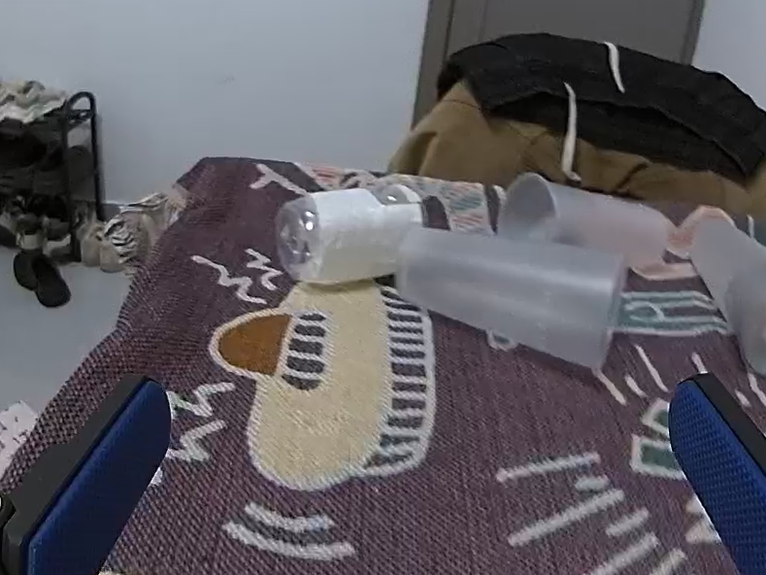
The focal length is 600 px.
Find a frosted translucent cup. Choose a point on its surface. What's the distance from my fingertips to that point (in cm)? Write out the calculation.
Where the fingertips would meet: at (415, 358), depth ≈ 13.1 cm
Frosted translucent cup: at (548, 296), depth ≈ 37.1 cm
Forward = object depth - fingertip depth = 37.1 - 13.1 = 24.0 cm
Right of the fingertips ≈ 8.4 cm
Down from the fingertips ≈ 2.5 cm
Distance = sqrt(forward^2 + right^2 + down^2) = sqrt(24.0^2 + 8.4^2 + 2.5^2) = 25.6 cm
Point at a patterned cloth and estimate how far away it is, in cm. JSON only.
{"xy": [413, 550], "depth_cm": 24.4}
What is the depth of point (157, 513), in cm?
23.4
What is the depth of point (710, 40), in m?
1.707
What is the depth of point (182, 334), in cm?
34.5
